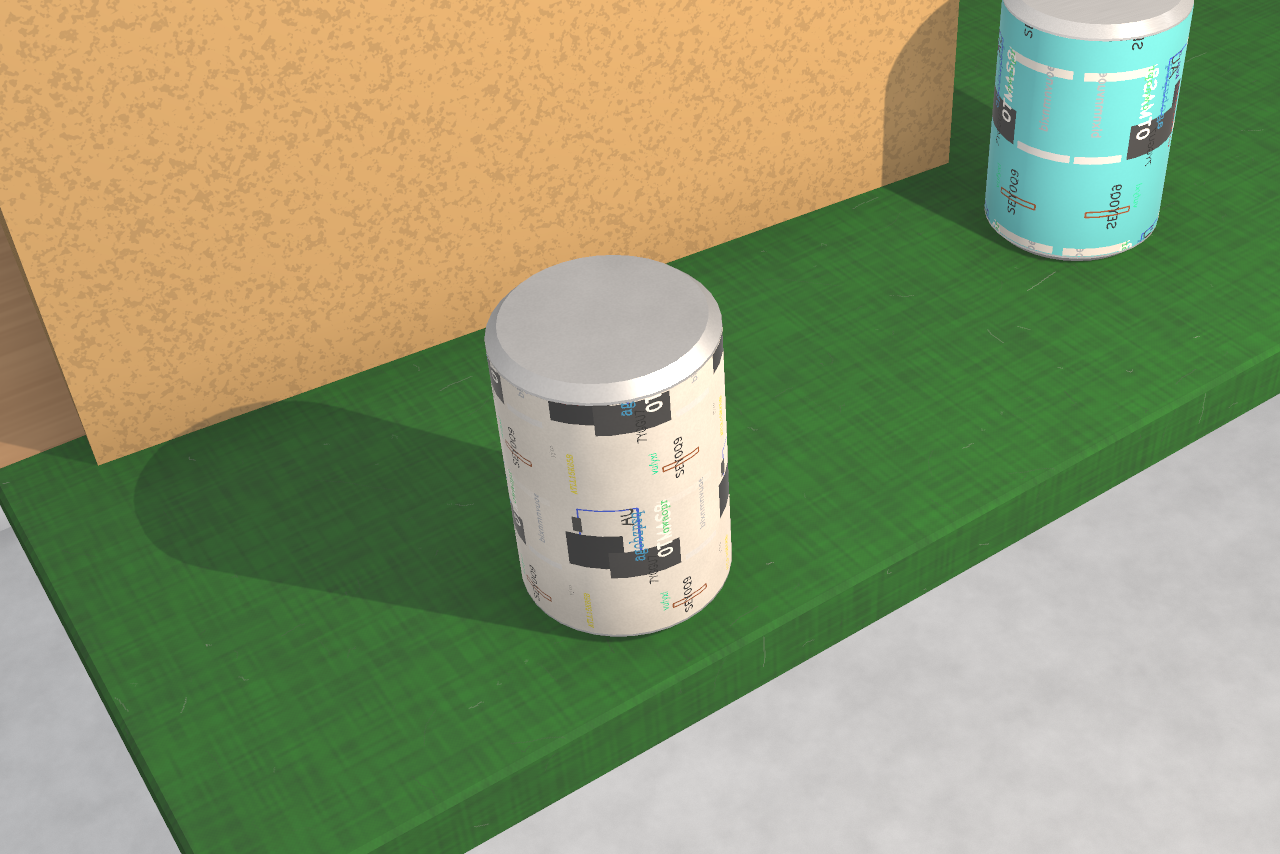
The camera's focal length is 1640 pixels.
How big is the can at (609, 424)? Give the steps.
Real size ≈ 12.6 cm
Edges: (598, 256), (623, 635)
Size in the image = √((623 - 598)² + (635 - 256)²) = 380 px
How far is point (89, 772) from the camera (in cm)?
151.5
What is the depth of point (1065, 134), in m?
0.658
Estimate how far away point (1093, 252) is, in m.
0.692
